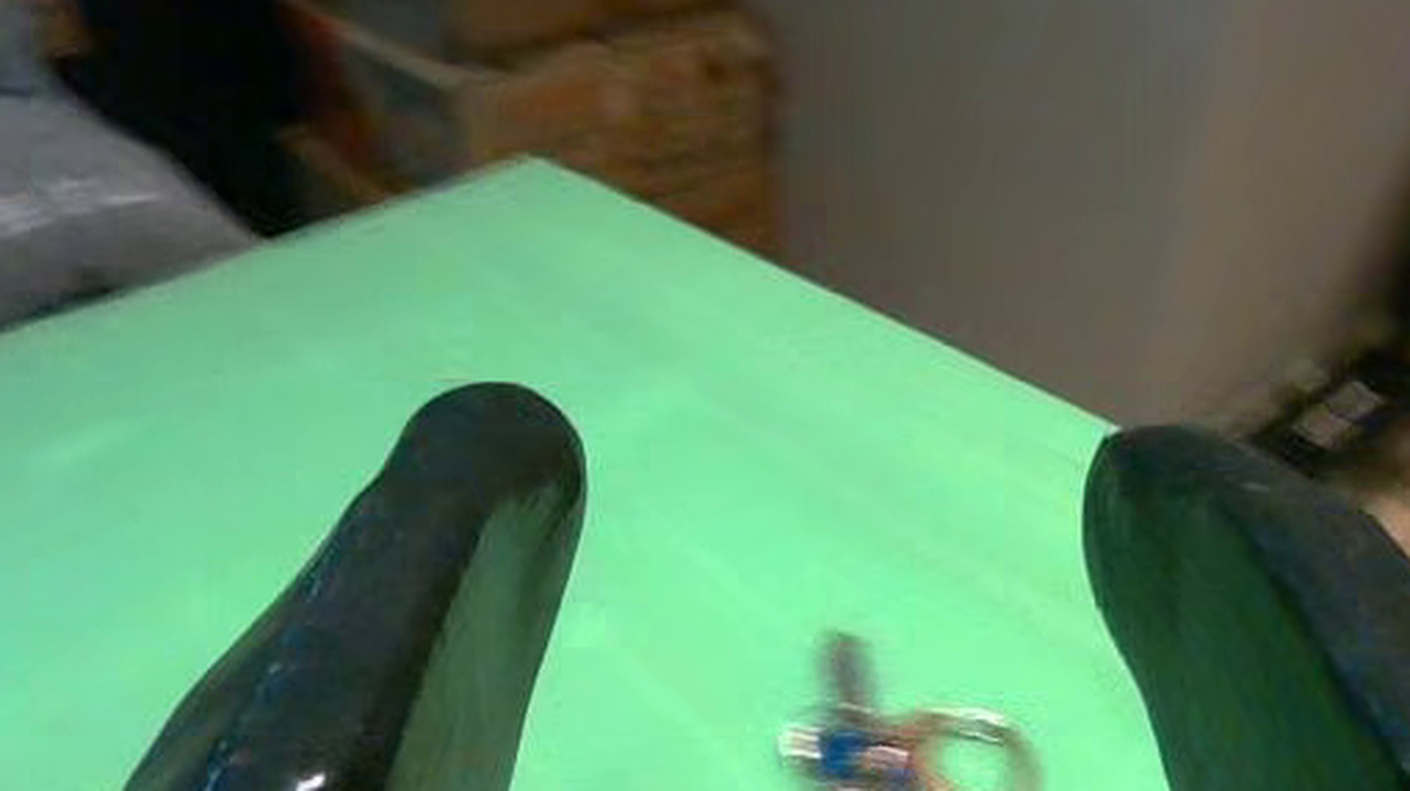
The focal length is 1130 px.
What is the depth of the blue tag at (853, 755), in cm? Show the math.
Real span ~ 1.9 cm
Opposite edges: (816, 751), (907, 763)
Span in the image = sqrt((907 - 816)**2 + (763 - 751)**2) = 92 px
Depth = focal length * real span / span in the image = 1130 * 1.9 / 92 = 23.3 cm
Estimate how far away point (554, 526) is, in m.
0.097
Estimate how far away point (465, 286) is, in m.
0.440
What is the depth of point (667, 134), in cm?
103.1
